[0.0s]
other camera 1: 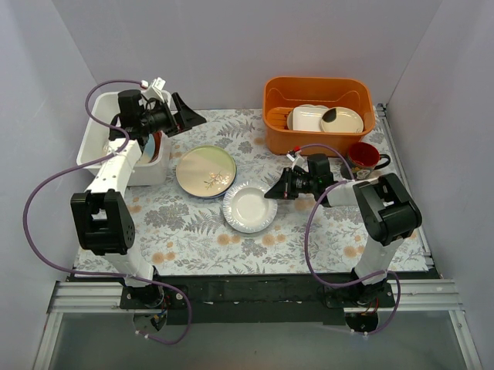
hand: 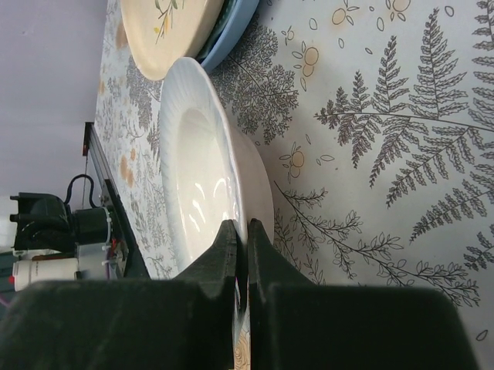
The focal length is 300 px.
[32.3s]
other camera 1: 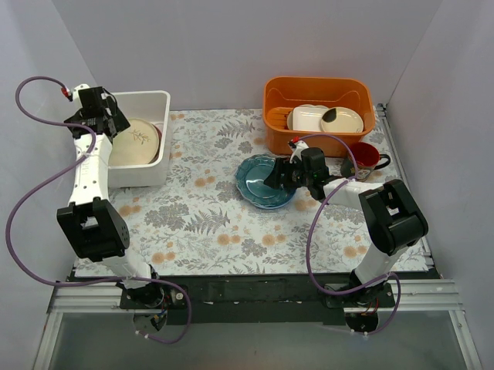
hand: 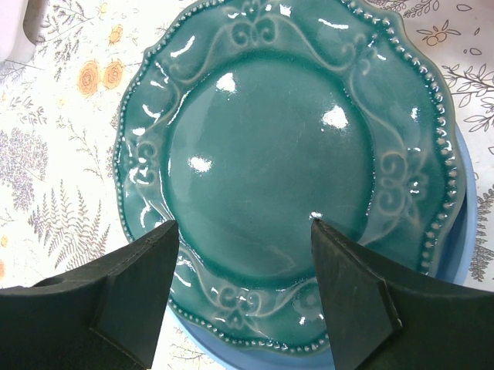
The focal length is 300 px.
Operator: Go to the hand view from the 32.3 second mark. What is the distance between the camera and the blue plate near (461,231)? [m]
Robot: ~0.122 meters
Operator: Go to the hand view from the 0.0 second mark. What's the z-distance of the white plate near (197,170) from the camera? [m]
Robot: ~0.235 meters
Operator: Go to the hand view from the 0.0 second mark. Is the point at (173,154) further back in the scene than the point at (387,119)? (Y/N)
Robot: Y
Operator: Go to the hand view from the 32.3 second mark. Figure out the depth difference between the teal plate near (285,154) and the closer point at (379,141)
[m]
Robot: ~0.028 meters
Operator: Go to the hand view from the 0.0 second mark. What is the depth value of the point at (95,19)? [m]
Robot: ~0.593 meters
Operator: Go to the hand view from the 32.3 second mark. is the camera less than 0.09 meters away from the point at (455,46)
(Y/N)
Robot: N
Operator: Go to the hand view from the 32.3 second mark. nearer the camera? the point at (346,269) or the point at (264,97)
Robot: the point at (346,269)
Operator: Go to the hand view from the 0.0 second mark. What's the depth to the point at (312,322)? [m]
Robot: ~0.031 meters
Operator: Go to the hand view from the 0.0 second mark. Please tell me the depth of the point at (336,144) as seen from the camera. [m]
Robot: ~0.162 meters
